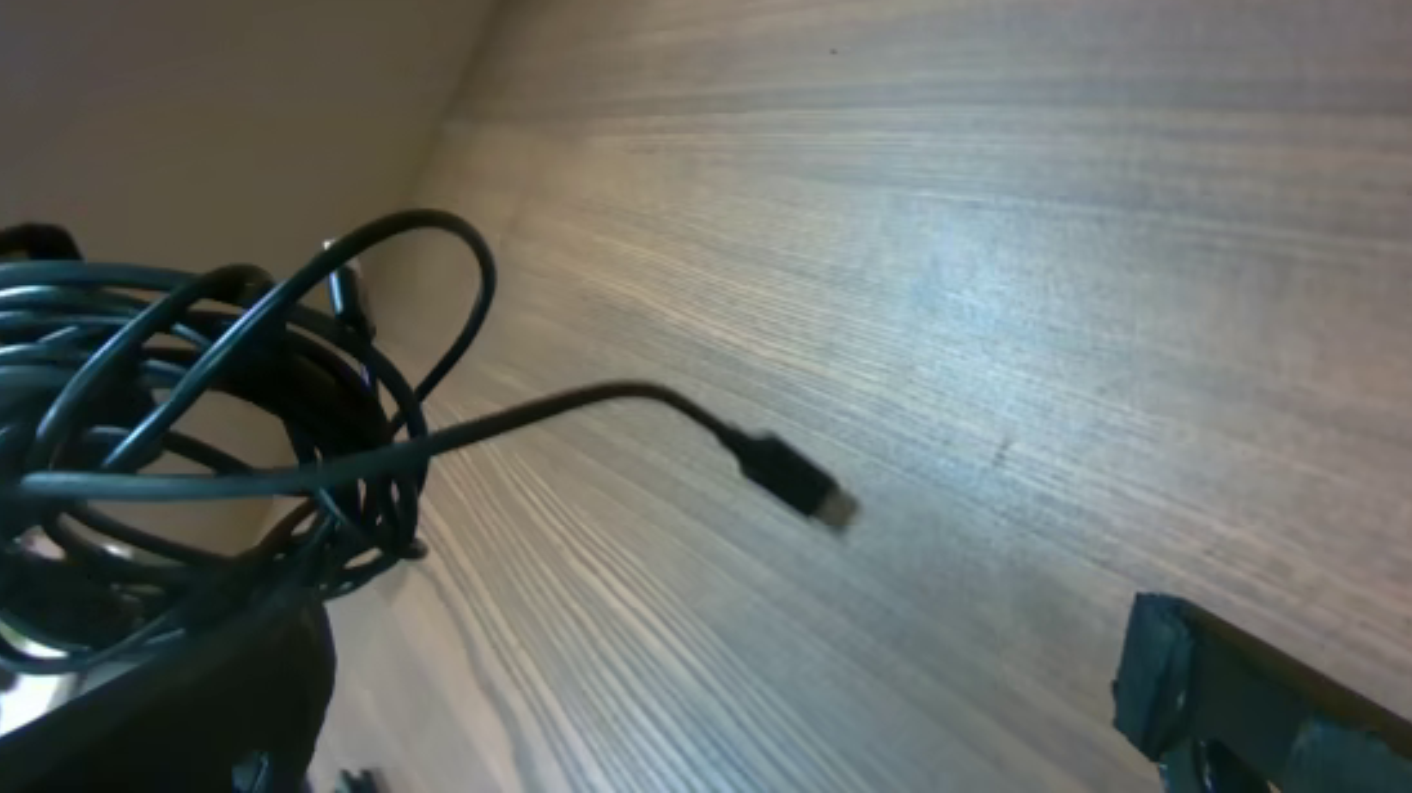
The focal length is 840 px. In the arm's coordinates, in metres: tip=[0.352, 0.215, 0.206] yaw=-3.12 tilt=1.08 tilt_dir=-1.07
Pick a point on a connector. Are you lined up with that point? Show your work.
Connector: pixel (779, 469)
Going straight down, the gripper lands at: (1231, 704)
Error right in the image ≈ -0.168 m
Error up in the image ≈ 0.105 m
Image right, in the arm's axes = (cos(yaw), sin(yaw)) = (cos(-3.12), sin(-3.12)) = (-1.000, -0.022)
Image up, in the arm's axes = (-sin(yaw), cos(yaw)) = (0.022, -1.000)
Move = error right × image right + error up × image up = -0.168 × (-1.000, -0.022) + 0.105 × (0.022, -1.000) = (0.170, -0.101) m
Goal = tip + move = (0.352, 0.215) + (0.170, -0.101) = (0.522, 0.114) m
Length of the move = √(0.170² + (-0.101)²) = 0.198 m
Lined up (within 0.02 m)? 0.198 ≥ 0.02, so no
